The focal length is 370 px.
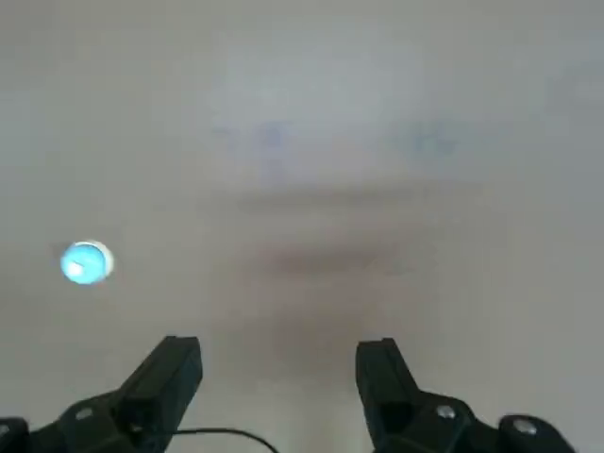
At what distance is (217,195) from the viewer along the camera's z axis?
52.0 centimetres

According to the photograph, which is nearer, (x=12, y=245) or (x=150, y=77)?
(x=150, y=77)

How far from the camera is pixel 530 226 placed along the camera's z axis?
1.714 feet

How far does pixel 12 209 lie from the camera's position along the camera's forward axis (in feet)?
1.74

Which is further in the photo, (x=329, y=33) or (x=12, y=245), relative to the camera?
(x=12, y=245)

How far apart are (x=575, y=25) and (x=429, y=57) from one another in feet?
0.60

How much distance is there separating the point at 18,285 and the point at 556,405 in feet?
2.89

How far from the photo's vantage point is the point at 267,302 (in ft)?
1.83

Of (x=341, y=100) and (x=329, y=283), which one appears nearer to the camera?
(x=341, y=100)

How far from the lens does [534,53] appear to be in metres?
0.47

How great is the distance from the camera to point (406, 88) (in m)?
0.48

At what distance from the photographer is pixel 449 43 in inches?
18.44

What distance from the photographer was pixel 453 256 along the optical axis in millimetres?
535

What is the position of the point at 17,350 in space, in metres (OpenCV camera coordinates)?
(-0.464, 0.194, 0.585)

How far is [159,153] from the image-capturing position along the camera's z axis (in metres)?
0.51

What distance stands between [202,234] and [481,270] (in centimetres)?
41.6

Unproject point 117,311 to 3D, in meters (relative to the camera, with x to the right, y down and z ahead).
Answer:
(-0.292, 0.127, 0.566)

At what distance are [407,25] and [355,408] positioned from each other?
0.57 metres

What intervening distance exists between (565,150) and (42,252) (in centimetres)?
76.8

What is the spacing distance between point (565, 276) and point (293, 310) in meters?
0.41

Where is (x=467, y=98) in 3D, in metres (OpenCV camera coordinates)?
(0.217, -0.176, 0.483)
